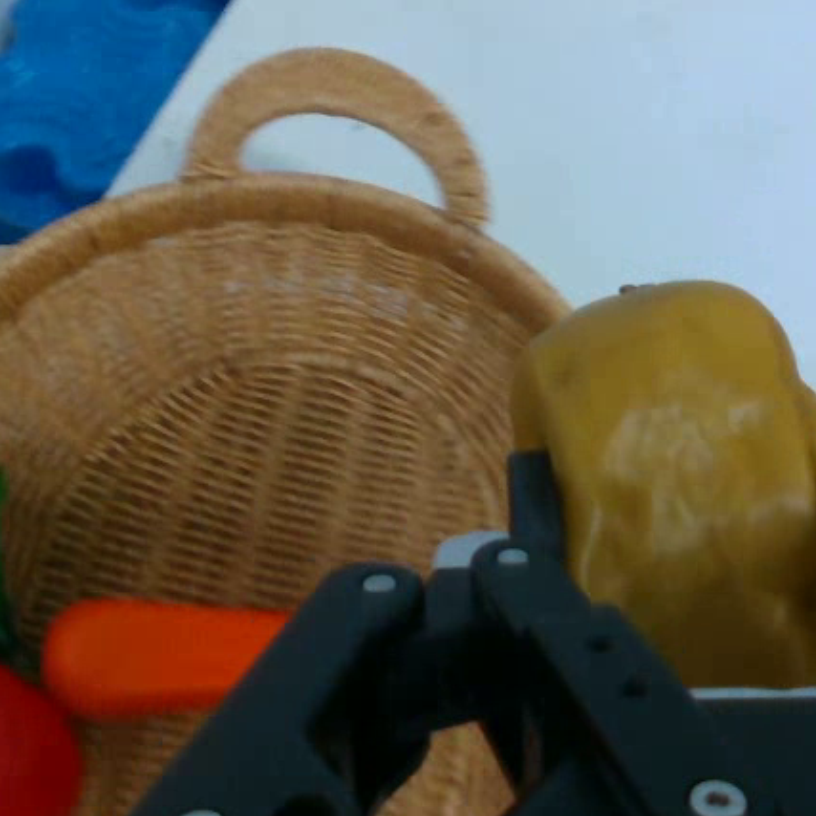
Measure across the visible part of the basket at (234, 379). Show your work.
True span ~ 21.9 cm
Edges: (9, 576), (483, 216)
Span in pixels = sqrt((483 - 9)**2 + (576 - 216)**2) = 595 px
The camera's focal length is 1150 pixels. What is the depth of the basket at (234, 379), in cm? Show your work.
Depth = focal length * true span / span in pixels = 1150 * 21.9 / 595 = 42.3 cm
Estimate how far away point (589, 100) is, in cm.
53.4
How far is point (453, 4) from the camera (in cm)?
54.7
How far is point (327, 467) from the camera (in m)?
0.454
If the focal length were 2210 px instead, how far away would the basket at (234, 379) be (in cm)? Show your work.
Depth = focal length * true span / span in pixels = 2210 * 21.9 / 595 = 81.3 cm
